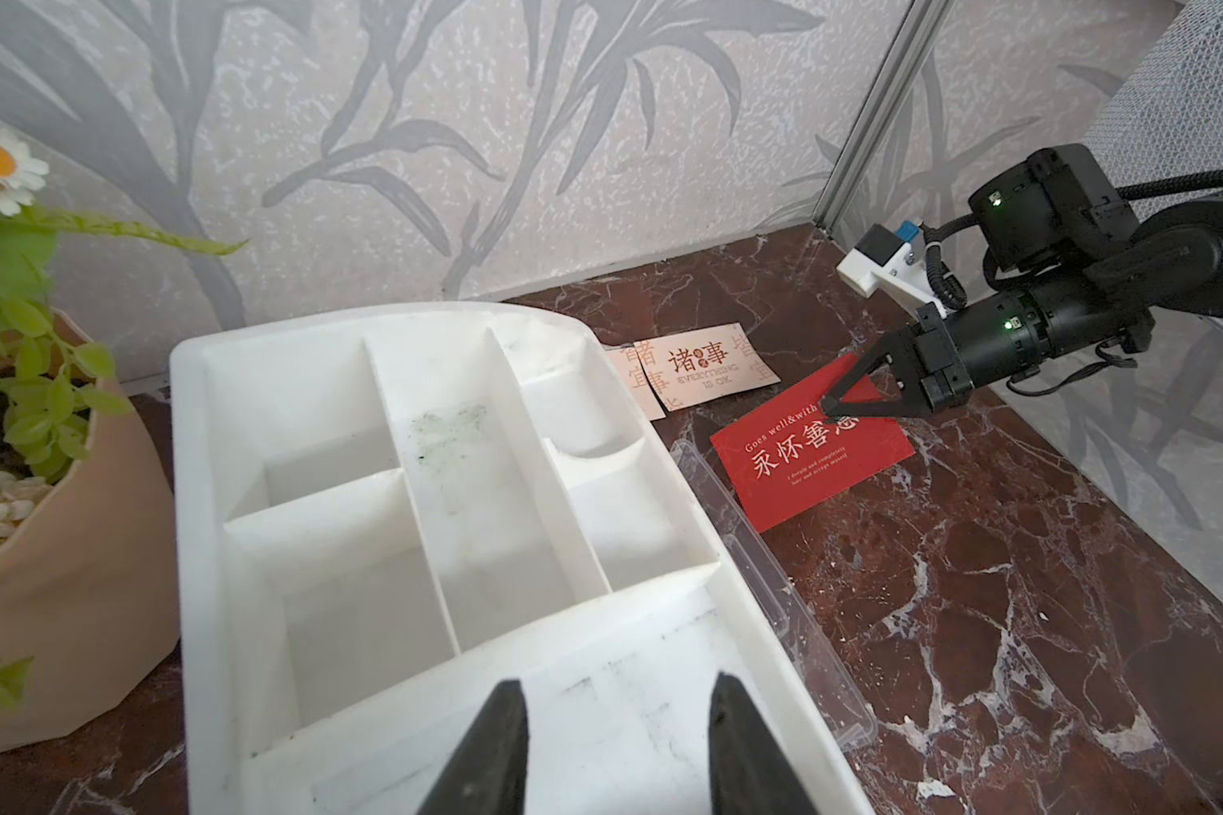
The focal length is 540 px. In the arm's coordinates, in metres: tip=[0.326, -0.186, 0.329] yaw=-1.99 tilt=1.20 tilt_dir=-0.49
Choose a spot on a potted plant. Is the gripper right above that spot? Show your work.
Potted plant: pixel (14, 553)
Going straight down, the gripper lands at: (560, 799)
Offset right in the image: about -0.227 m
Offset up in the image: about 0.076 m
Image right, in the arm's axes = (cos(yaw), sin(yaw)) = (cos(-1.99), sin(-1.99)) = (-0.407, -0.913)
Image up, in the arm's axes = (-sin(yaw), cos(yaw)) = (0.913, -0.407)
Move = offset right * image right + offset up * image up = -0.227 * (-0.407, -0.913) + 0.076 * (0.913, -0.407) = (0.162, 0.176) m
Goal = tip + move = (0.326, -0.186) + (0.162, 0.176) = (0.488, -0.010) m
Length of the move = sqrt(0.162^2 + 0.176^2) = 0.239 m
Lined up (within 0.02 m)? 0.239 >= 0.02, so no
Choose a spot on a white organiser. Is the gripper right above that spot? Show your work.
White organiser: pixel (441, 520)
Going straight down, the gripper lands at: (560, 799)
Offset right in the image: about -0.058 m
Offset up in the image: about 0.090 m
Image right, in the arm's axes = (cos(yaw), sin(yaw)) = (cos(-1.99), sin(-1.99)) = (-0.407, -0.913)
Image up, in the arm's axes = (-sin(yaw), cos(yaw)) = (0.913, -0.407)
Move = offset right * image right + offset up * image up = -0.058 * (-0.407, -0.913) + 0.090 * (0.913, -0.407) = (0.106, 0.016) m
Goal = tip + move = (0.326, -0.186) + (0.106, 0.016) = (0.432, -0.170) m
Length of the move = sqrt(0.106^2 + 0.016^2) = 0.107 m
Lined up (within 0.02 m)? 0.107 >= 0.02, so no
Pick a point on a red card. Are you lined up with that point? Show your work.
Red card: pixel (794, 456)
Going straight down, the gripper lands at: (560, 799)
Offset right in the image: about 0.201 m
Offset up in the image: about 0.253 m
Image right, in the arm's axes = (cos(yaw), sin(yaw)) = (cos(-1.99), sin(-1.99)) = (-0.407, -0.913)
Image up, in the arm's axes = (-sin(yaw), cos(yaw)) = (0.913, -0.407)
Move = offset right * image right + offset up * image up = 0.201 * (-0.407, -0.913) + 0.253 * (0.913, -0.407) = (0.149, -0.286) m
Goal = tip + move = (0.326, -0.186) + (0.149, -0.286) = (0.475, -0.472) m
Length of the move = sqrt(0.149^2 + (-0.286)^2) = 0.322 m
Lined up (within 0.02 m)? 0.322 >= 0.02, so no
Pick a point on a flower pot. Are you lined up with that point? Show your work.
Flower pot: pixel (67, 597)
Going straight down, the gripper lands at: (560, 799)
Offset right in the image: about -0.230 m
Offset up in the image: about 0.077 m
Image right, in the arm's axes = (cos(yaw), sin(yaw)) = (cos(-1.99), sin(-1.99)) = (-0.407, -0.913)
Image up, in the arm's axes = (-sin(yaw), cos(yaw)) = (0.913, -0.407)
Move = offset right * image right + offset up * image up = -0.230 * (-0.407, -0.913) + 0.077 * (0.913, -0.407) = (0.164, 0.179) m
Goal = tip + move = (0.326, -0.186) + (0.164, 0.179) = (0.490, -0.007) m
Length of the move = sqrt(0.164^2 + 0.179^2) = 0.243 m
Lined up (within 0.02 m)? 0.243 >= 0.02, so no
